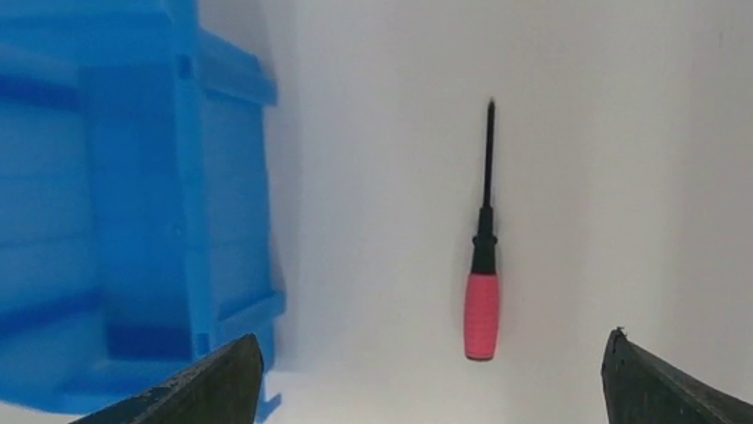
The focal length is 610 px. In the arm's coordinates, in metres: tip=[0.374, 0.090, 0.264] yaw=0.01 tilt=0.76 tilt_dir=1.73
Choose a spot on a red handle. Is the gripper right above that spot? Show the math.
Red handle: at (483, 283)
Where the gripper would land: (484, 254)
Offset right in the picture ≈ 0.000 m
Offset up in the picture ≈ -0.017 m
Picture right, in the arm's axes = (cos(yaw), sin(yaw)) = (cos(0.01), sin(0.01)) = (1.000, 0.010)
Picture up, in the arm's axes = (-sin(yaw), cos(yaw)) = (-0.010, 1.000)
Move = offset right × picture right + offset up × picture up = 0.000 × (1.000, 0.010) + (-0.017) × (-0.010, 1.000) = (0.000, -0.017) m
Goal = tip + move = (0.374, 0.090) + (0.000, -0.017) = (0.374, 0.073) m
Length of the move = √(0.000² + (-0.017)²) = 0.017 m
Lined up (within 0.02 m)? 0.017 < 0.02, so yes
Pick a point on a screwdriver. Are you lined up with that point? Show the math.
Screwdriver: at (479, 330)
Where the gripper would land: (484, 254)
Offset right in the picture ≈ -0.002 m
Offset up in the picture ≈ -0.046 m
Picture right, in the arm's axes = (cos(yaw), sin(yaw)) = (cos(0.01), sin(0.01)) = (1.000, 0.010)
Picture up, in the arm's axes = (-sin(yaw), cos(yaw)) = (-0.010, 1.000)
Move = offset right × picture right + offset up × picture up = -0.002 × (1.000, 0.010) + (-0.046) × (-0.010, 1.000) = (-0.002, -0.046) m
Goal = tip + move = (0.374, 0.090) + (-0.002, -0.046) = (0.372, 0.044) m
Length of the move = √((-0.002)² + (-0.046)²) = 0.046 m
Lined up (within 0.02 m)? 0.046 ≥ 0.02, so no
